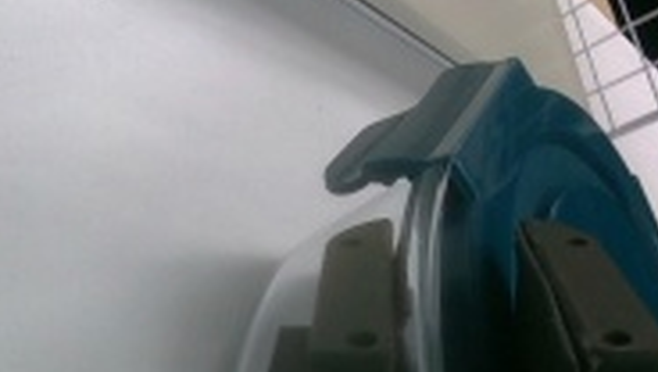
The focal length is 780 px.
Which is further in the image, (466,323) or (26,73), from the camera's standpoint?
(26,73)

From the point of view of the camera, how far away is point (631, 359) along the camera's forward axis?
0.239 ft

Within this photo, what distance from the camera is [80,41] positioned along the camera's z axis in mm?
172

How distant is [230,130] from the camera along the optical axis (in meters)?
0.198

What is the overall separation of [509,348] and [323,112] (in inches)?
5.48

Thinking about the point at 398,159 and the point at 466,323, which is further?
the point at 398,159

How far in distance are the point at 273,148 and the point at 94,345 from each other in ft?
0.264

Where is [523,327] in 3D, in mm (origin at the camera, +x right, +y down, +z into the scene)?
(25, 18, 96)

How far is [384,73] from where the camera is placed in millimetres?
272

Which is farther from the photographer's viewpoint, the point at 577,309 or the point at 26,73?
the point at 26,73

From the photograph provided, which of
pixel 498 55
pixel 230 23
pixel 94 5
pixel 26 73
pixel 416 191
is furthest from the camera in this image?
pixel 498 55

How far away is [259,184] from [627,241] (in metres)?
0.095

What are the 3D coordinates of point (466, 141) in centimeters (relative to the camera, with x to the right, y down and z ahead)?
(2.2, -0.7, 12.4)

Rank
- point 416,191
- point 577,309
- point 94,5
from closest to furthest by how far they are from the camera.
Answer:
point 577,309
point 416,191
point 94,5

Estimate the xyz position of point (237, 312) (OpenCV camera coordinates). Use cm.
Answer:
(-2.0, 2.9, 17.5)

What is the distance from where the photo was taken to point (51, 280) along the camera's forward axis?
14.3 centimetres

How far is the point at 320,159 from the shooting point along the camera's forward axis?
0.731ft

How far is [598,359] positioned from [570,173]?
110mm

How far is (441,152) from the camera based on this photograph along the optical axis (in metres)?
0.116

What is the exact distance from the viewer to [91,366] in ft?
0.465

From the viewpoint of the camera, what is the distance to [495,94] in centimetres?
14.9

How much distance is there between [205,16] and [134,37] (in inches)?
1.12
